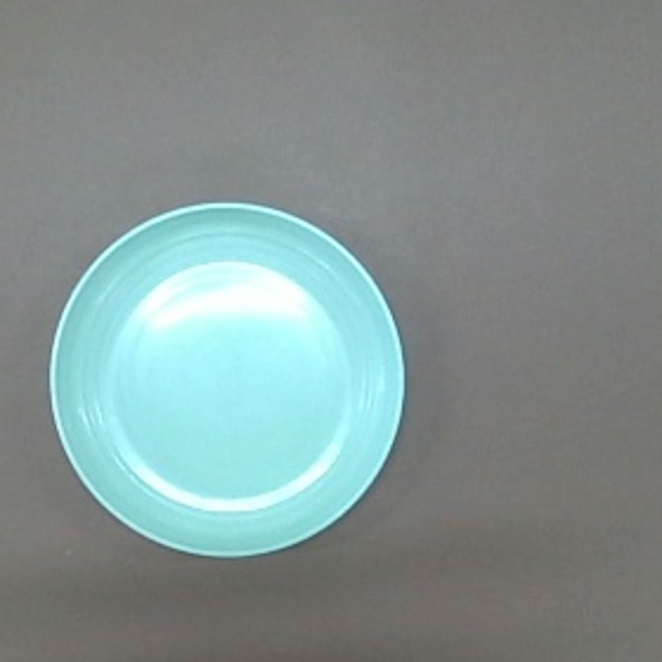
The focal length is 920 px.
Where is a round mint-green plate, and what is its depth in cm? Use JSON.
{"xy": [228, 355], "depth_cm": 52.8}
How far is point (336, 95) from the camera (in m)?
0.52
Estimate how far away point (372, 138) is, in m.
0.52
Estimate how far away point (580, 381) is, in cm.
53.4
